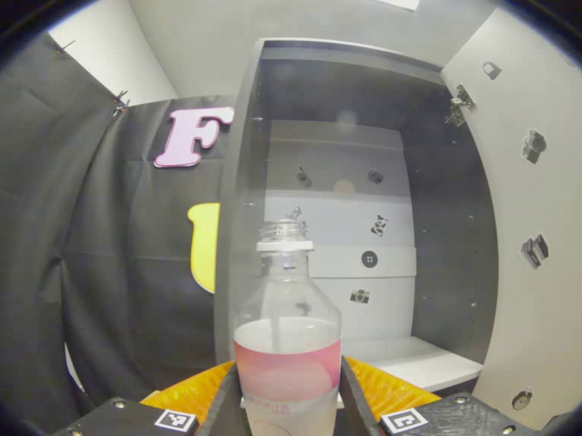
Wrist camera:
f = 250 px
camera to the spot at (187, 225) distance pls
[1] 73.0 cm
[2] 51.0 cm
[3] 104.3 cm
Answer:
1
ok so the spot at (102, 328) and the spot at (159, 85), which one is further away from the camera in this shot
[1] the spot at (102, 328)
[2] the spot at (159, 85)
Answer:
2
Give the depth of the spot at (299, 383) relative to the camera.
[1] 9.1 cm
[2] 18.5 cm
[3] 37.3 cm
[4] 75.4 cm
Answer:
1
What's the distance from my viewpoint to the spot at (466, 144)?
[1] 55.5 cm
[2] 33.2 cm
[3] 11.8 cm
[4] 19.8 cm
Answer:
2
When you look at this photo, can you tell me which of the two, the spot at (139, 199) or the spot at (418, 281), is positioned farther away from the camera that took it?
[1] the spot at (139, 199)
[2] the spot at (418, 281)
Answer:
1
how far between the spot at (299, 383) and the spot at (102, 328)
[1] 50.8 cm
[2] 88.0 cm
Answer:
2
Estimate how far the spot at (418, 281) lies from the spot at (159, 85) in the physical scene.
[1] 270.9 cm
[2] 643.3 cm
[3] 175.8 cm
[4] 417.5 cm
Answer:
1
